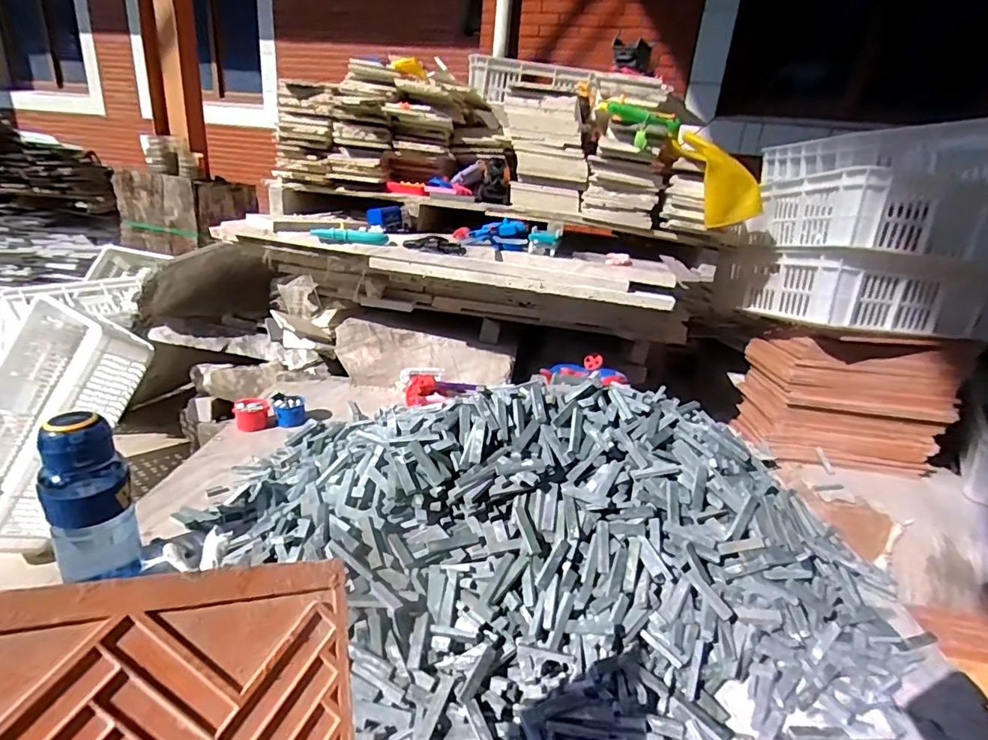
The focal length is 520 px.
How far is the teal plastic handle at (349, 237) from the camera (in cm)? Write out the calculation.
Edge pixels: (311, 235), (389, 238)
True size ≈ 15.9 cm
Apparent size = sqrt((389 - 311)^2 + (238 - 235)^2) = 78 px
Distance = focal length * true size / apparent size = 520 * 15.9 / 78 = 106.0 cm
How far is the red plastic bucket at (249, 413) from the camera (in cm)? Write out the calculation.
Edge pixels: (232, 409), (270, 409)
True size ≈ 7.8 cm
Apparent size = 270 - 232 = 38 px
Distance = focal length * true size / apparent size = 520 * 7.8 / 38 = 106.7 cm
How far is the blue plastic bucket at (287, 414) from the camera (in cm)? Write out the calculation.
Edge pixels: (273, 411), (306, 411)
True size ≈ 6.9 cm
Apparent size = 306 - 273 = 33 px
Distance = focal length * true size / apparent size = 520 * 6.9 / 33 = 108.7 cm
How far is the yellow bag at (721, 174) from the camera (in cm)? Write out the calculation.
Edge pixels: (688, 130), (730, 226)
True size ≈ 20.5 cm
Apparent size = sqrt((730 - 688)^2 + (226 - 130)^2) = 105 px
Distance = focal length * true size / apparent size = 520 * 20.5 / 105 = 101.5 cm
